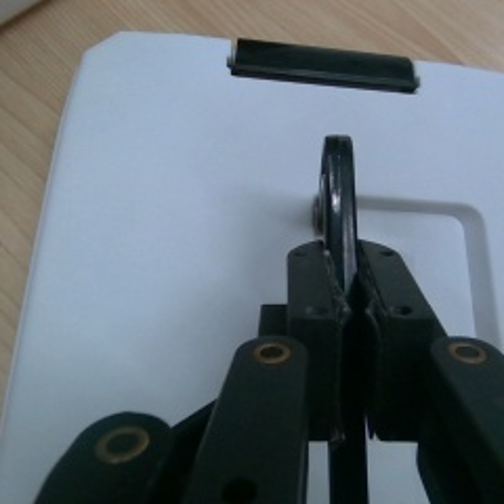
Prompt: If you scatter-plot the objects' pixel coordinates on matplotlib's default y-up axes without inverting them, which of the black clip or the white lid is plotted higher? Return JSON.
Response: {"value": "the white lid"}

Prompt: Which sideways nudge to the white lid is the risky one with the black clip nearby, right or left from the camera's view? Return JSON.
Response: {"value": "right"}

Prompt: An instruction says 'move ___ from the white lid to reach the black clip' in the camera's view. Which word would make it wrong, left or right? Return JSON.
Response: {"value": "left"}

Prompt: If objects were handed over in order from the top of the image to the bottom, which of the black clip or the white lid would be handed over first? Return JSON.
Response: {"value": "the black clip"}

